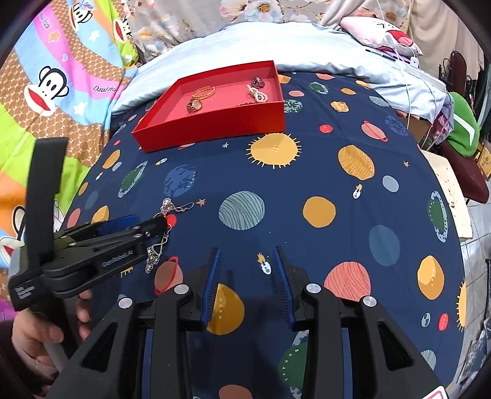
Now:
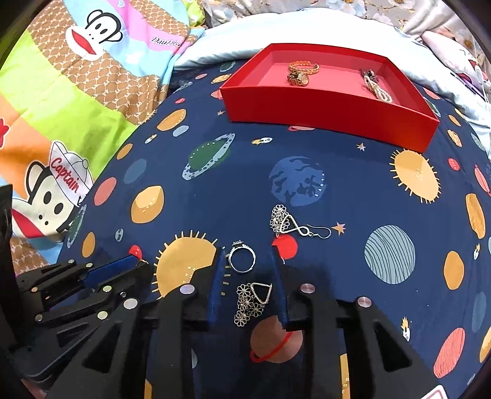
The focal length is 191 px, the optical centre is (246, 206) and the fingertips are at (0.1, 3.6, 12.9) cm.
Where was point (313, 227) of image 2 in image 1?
[184, 206]
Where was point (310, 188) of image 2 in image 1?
[185, 183]
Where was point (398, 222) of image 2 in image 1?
[248, 187]
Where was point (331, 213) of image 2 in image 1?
[197, 194]
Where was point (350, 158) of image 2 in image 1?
[216, 155]
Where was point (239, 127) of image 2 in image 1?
[151, 155]
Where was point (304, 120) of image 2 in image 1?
[191, 138]
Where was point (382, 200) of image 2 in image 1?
[236, 176]
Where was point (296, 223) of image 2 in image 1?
[175, 206]
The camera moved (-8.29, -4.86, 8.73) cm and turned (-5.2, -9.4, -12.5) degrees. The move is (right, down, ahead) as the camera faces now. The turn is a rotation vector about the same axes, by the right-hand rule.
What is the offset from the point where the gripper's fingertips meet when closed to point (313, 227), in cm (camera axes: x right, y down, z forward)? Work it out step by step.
Same point in image 1: (184, 206)
Lens distortion: small
Corrected for the turn = (184, 206) rotated by (5.2, 9.4, 12.5) degrees = (220, 179)
Parallax in x = 220 − 313 = -93 px
Pixels from centre = 220 − 246 = -26 px
Depth = (focal length × move right − pixels from centre × move ahead) / parallax = (191 × (-8.29) − (-26) × 8.73) / (-93) = (-1583.39 − (-226.98)) / (-93) = -1356.41 / (-93) = 14.6 cm
Right of the camera ≈ 5.4 cm
Down from the camera ≈ 1.7 cm
Offset = (right, down, depth) − fingertips = (5.4, 1.7, 14.6) − (0.1, 3.6, 12.9) = (5.3, -1.9, 1.7) cm
Between the fingers? no
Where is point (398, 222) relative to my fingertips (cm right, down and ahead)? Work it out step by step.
Same point in image 1: (248, 187)
Lens distortion: too large to triangulate
Depth by eye ≈ 12.0 cm
Right of the camera ≈ 12.5 cm
Down from the camera ≈ 1.3 cm
Offset = (right, down, depth) − fingertips = (12.5, 1.3, 12.0) − (0.1, 3.6, 12.9) = (12.4, -2.3, -0.9) cm
Between the fingers? no
